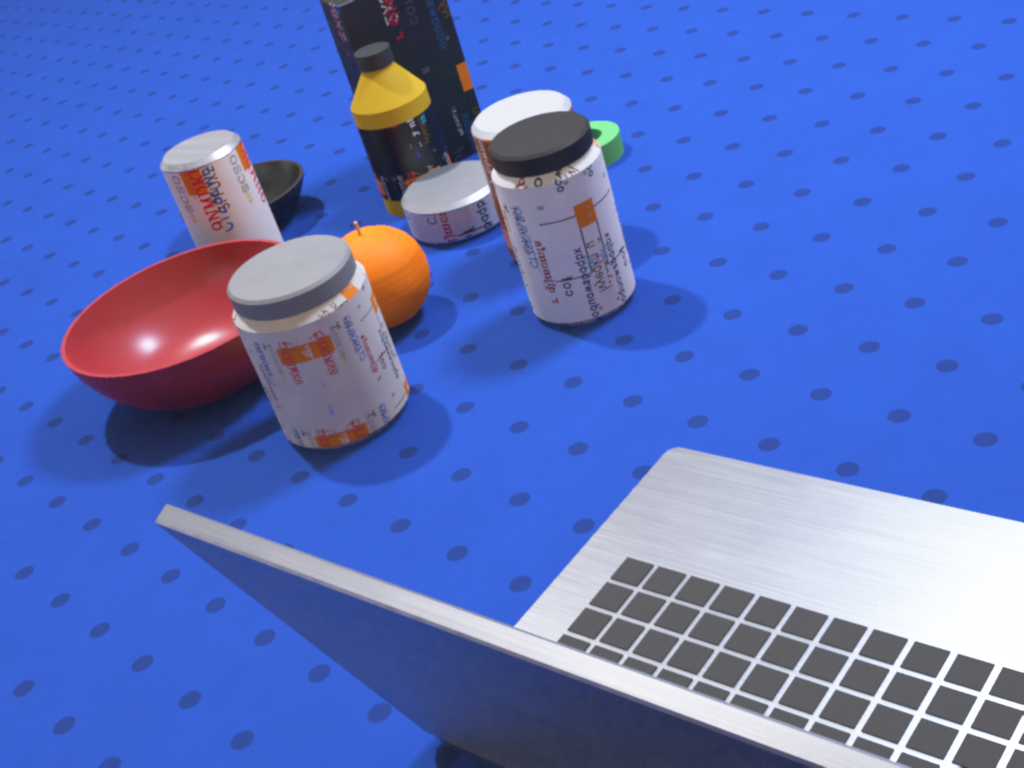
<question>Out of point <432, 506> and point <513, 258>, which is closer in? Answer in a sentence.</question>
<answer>Point <432, 506> is closer to the camera.</answer>
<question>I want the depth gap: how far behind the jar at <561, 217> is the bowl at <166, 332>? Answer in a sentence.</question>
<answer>The bowl at <166, 332> sits 17.3 centimetres further back.</answer>
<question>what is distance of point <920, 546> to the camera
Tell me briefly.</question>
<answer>Roughly 61.7 centimetres.</answer>
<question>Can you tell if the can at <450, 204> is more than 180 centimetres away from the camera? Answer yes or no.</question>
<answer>No</answer>
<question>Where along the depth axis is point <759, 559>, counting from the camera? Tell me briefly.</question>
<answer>Close to 64.0 centimetres.</answer>
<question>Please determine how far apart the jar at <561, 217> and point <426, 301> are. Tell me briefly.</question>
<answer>Around 17.4 centimetres.</answer>
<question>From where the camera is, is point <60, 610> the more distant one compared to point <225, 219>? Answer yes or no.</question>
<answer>No</answer>
